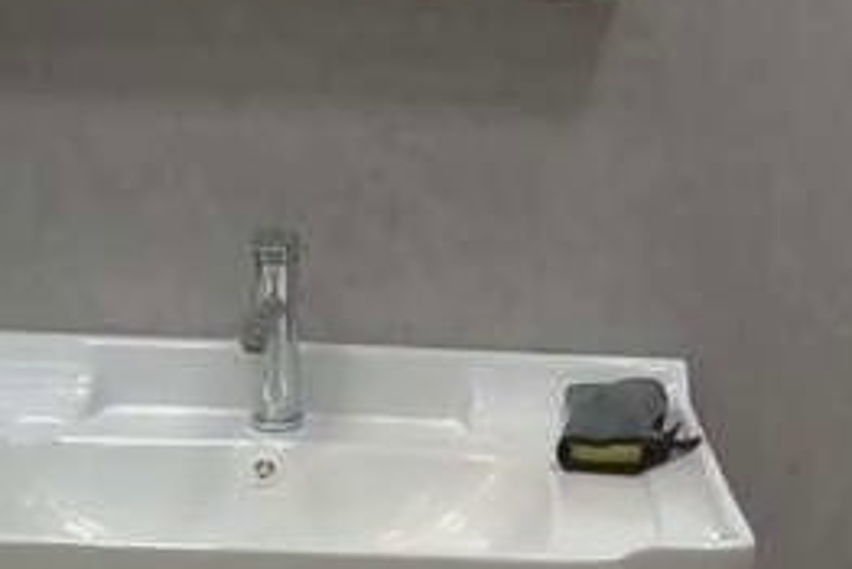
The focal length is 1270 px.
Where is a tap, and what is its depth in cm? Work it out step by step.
Location: (281, 251)
Edges: (270, 229), (274, 430)
Apparent size = sqrt((274 - 270)**2 + (430 - 229)**2) = 201 px
Actual size ~ 19.8 cm
Distance = focal length * actual size / apparent size = 1270 * 19.8 / 201 = 125.1 cm
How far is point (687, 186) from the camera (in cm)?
127.7
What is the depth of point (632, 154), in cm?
126.8
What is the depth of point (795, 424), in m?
1.333
